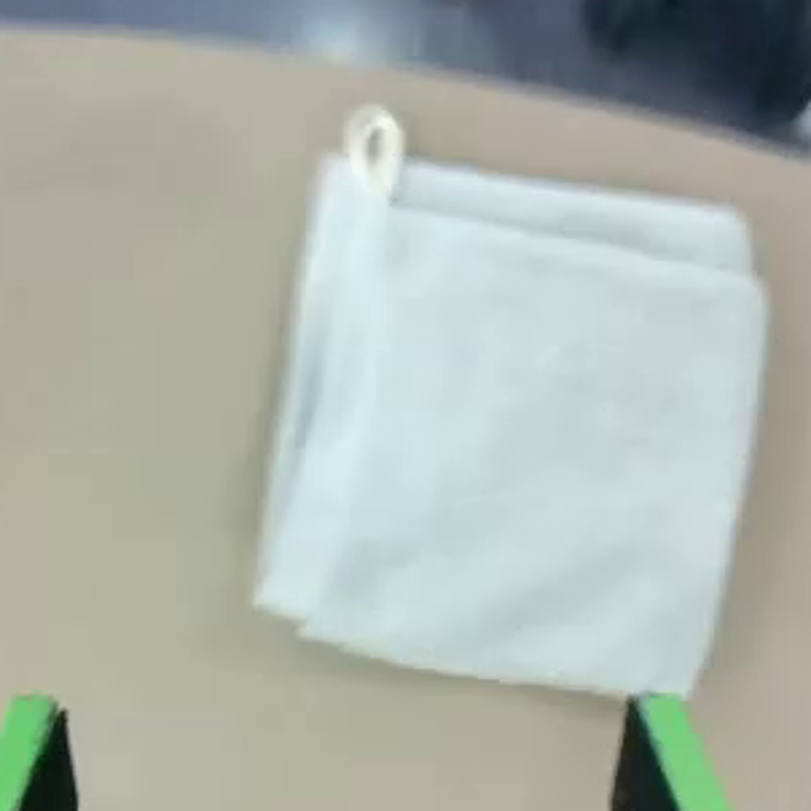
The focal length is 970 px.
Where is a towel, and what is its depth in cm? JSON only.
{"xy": [511, 452], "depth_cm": 36.5}
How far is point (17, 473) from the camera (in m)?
0.406
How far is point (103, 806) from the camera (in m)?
0.410
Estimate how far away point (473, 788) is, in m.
0.391
